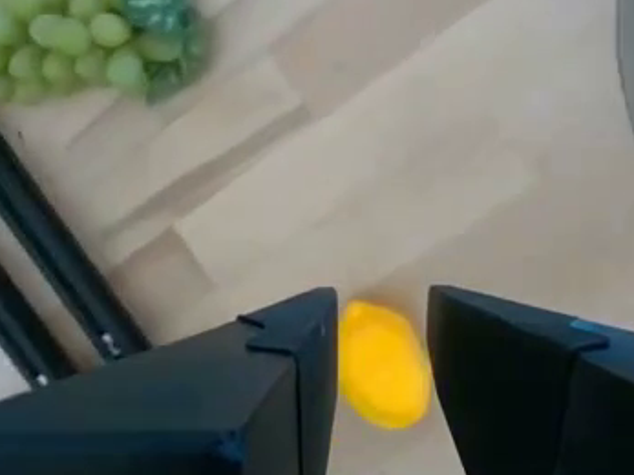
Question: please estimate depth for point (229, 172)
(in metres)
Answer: About 0.339 metres.

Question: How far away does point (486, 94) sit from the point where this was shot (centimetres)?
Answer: Somewhere near 30.6 centimetres.

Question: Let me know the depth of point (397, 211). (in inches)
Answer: Close to 12.9 inches.

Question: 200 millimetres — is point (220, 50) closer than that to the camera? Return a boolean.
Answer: false

